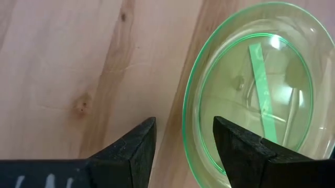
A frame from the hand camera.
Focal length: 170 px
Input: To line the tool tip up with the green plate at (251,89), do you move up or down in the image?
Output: up
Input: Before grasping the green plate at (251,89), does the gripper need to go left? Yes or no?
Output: no
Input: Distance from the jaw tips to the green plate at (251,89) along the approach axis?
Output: 31 millimetres
